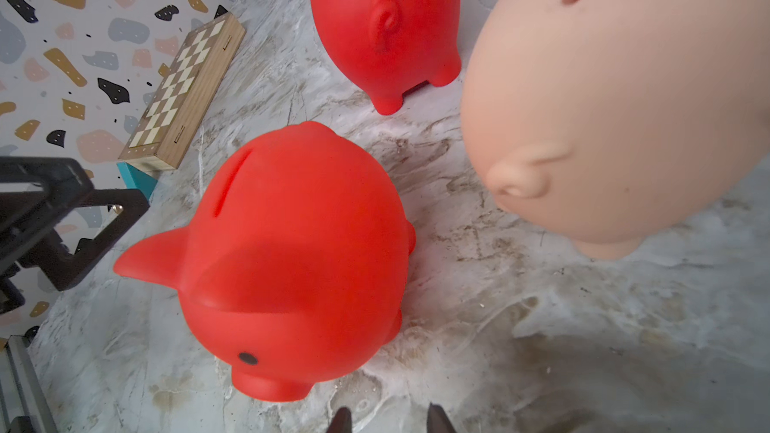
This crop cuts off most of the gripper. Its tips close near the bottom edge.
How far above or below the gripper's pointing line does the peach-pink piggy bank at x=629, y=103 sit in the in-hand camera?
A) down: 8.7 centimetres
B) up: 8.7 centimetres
B) up: 8.7 centimetres
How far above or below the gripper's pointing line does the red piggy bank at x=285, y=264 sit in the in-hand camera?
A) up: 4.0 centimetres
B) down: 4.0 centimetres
A) up: 4.0 centimetres
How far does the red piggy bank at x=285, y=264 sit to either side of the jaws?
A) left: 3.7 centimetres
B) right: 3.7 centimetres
A) left: 3.7 centimetres
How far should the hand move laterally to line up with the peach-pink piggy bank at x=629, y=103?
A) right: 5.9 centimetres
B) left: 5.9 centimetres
A) right: 5.9 centimetres
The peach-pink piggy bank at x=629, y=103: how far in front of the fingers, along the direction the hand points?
1.8 centimetres
